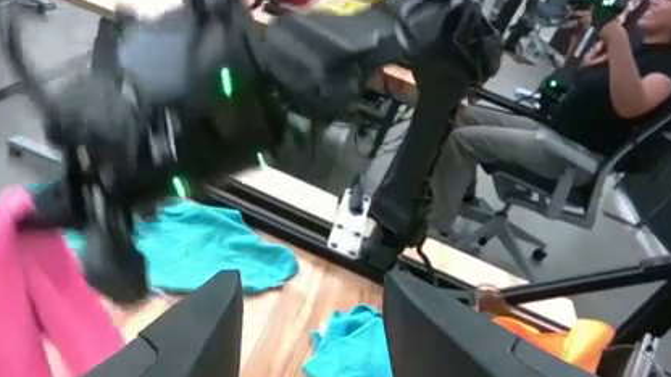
Okay, how far behind pixel (142, 298) does the chair at (576, 200) sit? Write "skip" for anything that's not in the picture.
about 6.2 feet
Ranking pixel (479, 306) and pixel (389, 111) by distance from the camera, which comes out farther?
pixel (389, 111)
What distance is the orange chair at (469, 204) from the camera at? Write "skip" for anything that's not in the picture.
skip
